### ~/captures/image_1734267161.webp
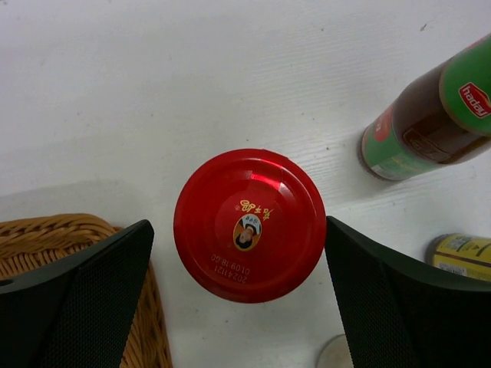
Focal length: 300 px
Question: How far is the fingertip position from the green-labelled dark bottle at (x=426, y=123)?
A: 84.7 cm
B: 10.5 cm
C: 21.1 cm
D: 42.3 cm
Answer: B

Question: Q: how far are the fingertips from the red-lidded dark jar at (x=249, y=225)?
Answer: 2.3 cm

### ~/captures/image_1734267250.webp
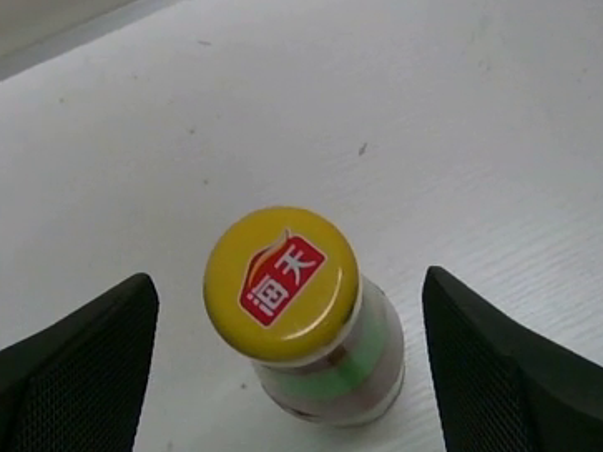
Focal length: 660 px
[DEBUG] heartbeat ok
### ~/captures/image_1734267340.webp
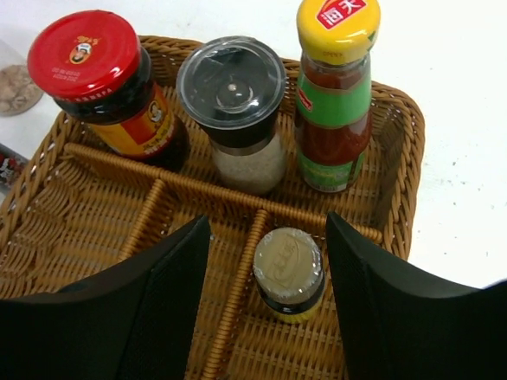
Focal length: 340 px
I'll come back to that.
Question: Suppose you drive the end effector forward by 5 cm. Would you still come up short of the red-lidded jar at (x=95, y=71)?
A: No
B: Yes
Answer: B

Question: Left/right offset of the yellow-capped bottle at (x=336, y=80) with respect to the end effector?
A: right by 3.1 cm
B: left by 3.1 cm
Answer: A

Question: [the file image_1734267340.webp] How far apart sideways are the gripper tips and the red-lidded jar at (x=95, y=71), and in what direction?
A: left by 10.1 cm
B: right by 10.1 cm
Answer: A

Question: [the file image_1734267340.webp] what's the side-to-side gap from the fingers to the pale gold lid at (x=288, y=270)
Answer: right by 0.9 cm

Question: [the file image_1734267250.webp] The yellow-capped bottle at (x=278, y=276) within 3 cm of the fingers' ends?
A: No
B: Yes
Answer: B

